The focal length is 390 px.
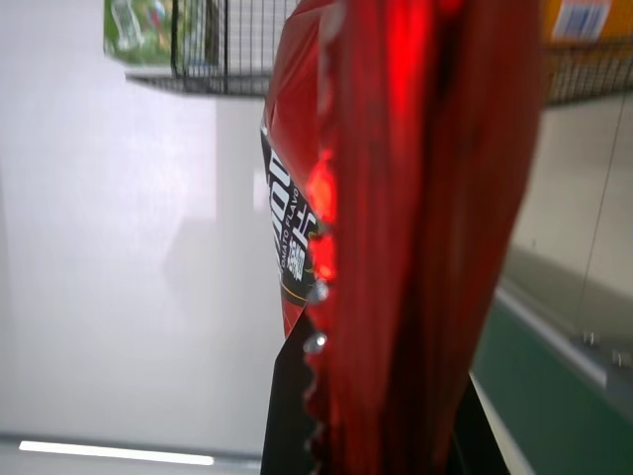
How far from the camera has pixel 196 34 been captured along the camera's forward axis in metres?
0.402

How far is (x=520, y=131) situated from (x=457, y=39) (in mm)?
17

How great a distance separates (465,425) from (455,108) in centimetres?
5.1

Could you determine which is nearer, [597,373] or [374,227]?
[374,227]

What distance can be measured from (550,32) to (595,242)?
0.544 feet

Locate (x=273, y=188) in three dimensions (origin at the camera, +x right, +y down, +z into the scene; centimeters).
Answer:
(-1.4, -1.7, 12.7)

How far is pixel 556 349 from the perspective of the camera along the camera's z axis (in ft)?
0.757

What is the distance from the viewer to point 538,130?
6.2 centimetres

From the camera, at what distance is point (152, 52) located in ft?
1.306

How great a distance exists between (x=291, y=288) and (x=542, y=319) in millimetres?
214

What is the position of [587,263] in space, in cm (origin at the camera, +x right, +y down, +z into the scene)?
(22.4, 2.0, 31.9)

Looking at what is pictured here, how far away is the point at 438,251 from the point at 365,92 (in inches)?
1.02

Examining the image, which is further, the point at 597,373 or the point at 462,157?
the point at 597,373

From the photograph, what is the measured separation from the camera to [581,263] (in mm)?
327

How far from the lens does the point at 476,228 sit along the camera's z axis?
0.061 meters

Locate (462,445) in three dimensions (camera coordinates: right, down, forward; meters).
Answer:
(0.023, 0.033, 0.061)

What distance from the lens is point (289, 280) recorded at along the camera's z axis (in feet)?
0.420

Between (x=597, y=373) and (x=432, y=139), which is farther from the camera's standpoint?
(x=597, y=373)

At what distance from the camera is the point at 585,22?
266 millimetres

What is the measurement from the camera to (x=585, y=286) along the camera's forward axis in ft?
1.053
